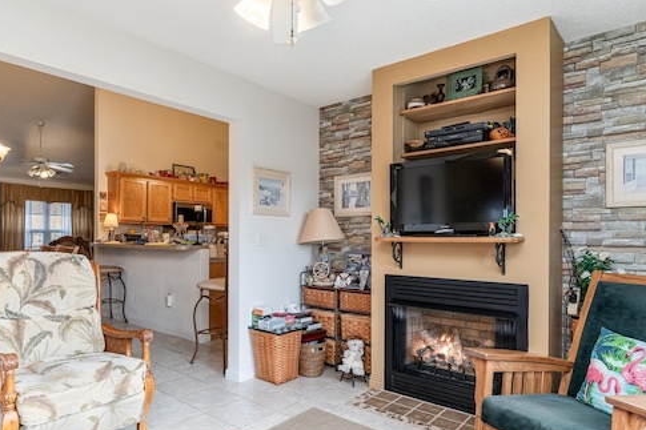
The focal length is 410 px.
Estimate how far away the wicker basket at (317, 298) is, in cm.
377.4
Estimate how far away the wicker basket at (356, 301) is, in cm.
352.4
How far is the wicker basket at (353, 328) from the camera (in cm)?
352.4
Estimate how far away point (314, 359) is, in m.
3.551
